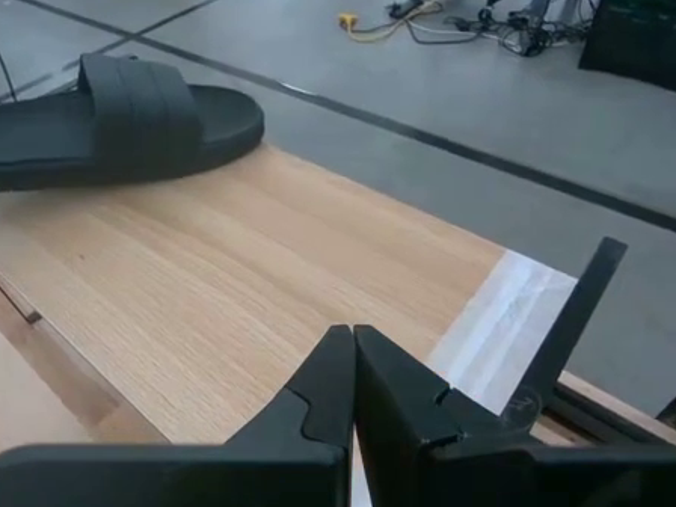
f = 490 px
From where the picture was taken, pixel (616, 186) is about one hundred eighty-seven centimetres away.
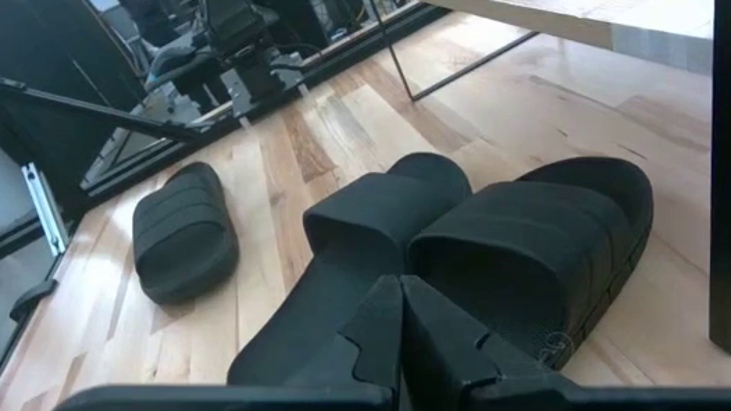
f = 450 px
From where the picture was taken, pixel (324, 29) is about one hundred twelve centimetres away.
